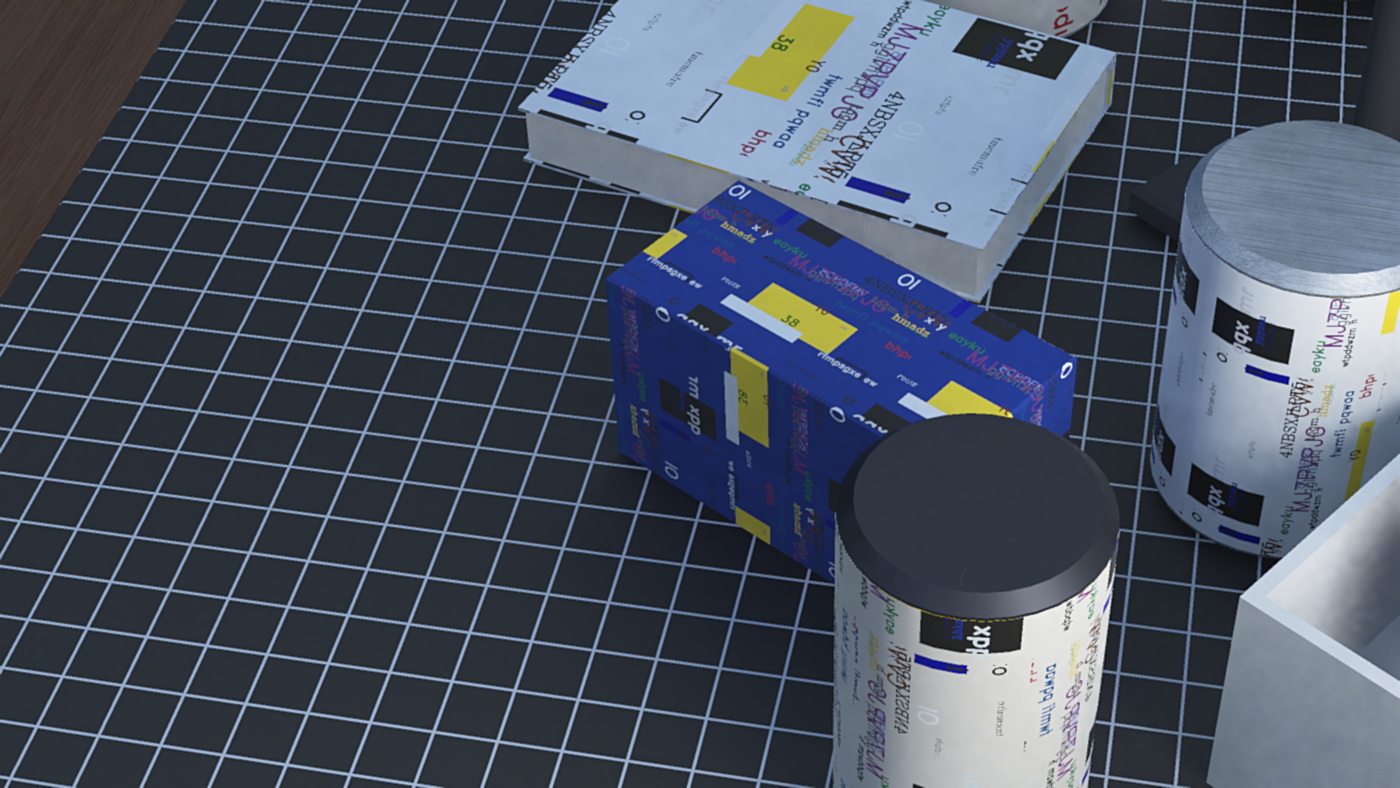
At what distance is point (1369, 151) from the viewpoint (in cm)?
67.9

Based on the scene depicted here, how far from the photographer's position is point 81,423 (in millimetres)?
776

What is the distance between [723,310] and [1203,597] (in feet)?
0.531

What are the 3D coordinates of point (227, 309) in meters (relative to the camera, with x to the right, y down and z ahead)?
(-0.157, -0.028, 0.813)

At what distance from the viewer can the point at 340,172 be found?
0.864 meters

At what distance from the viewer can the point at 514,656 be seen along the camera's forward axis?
0.700 metres

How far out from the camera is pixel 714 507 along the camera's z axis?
737mm

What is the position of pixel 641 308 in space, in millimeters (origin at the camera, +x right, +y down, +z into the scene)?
(-17, -25, 705)

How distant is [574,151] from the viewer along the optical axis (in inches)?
33.55

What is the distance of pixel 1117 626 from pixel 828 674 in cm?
8.5

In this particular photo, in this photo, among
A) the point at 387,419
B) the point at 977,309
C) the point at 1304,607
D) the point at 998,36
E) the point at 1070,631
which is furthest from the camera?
the point at 998,36

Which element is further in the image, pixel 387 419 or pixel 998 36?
pixel 998 36

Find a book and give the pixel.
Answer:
(831, 118)

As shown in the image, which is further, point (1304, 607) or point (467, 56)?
point (467, 56)

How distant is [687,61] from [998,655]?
14.24 inches

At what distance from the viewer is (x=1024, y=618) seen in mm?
551

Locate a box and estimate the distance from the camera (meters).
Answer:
[799,364], 0.679 meters

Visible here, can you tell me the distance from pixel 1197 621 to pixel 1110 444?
0.074 metres

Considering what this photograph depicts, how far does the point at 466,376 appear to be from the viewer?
0.786 metres
